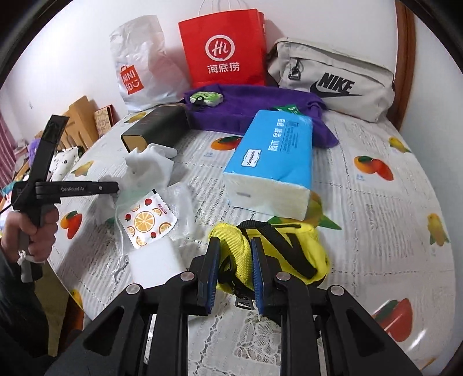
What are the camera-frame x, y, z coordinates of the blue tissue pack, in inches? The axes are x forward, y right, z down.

6.4, 1.2, -0.8

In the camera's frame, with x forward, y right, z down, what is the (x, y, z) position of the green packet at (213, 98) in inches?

15.9, -2.3, -9.9

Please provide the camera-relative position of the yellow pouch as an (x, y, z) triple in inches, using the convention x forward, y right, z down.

5.2, 1.8, 1.5

